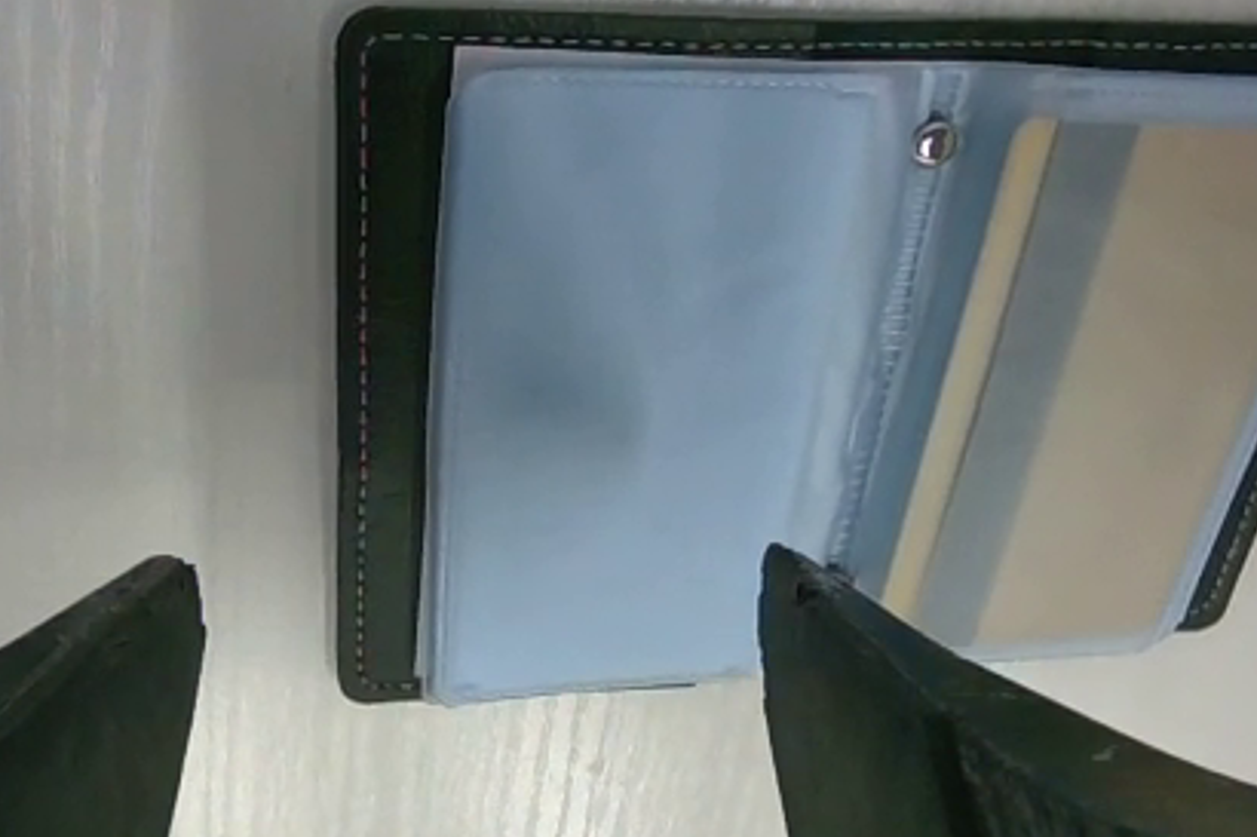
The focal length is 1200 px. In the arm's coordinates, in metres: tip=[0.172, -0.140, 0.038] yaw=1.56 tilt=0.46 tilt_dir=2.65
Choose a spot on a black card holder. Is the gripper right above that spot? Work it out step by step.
Black card holder: at (393, 53)
Spot straight below the gripper: (445, 511)
Gap right in the image: about -0.005 m
Gap up in the image: about 0.061 m
Image right, in the arm's axes = (cos(yaw), sin(yaw)) = (cos(1.56), sin(1.56)) = (0.011, 1.000)
Image up, in the arm's axes = (-sin(yaw), cos(yaw)) = (-1.000, 0.011)
Move = gap right * image right + gap up * image up = -0.005 * (0.011, 1.000) + 0.061 * (-1.000, 0.011) = (-0.061, -0.004) m
New position = tip + move = (0.172, -0.140) + (-0.061, -0.004) = (0.111, -0.144) m
Length of the move = sqrt((-0.061)^2 + (-0.004)^2) = 0.061 m
Lined up (within 0.02 m)? 0.061 >= 0.02, so no
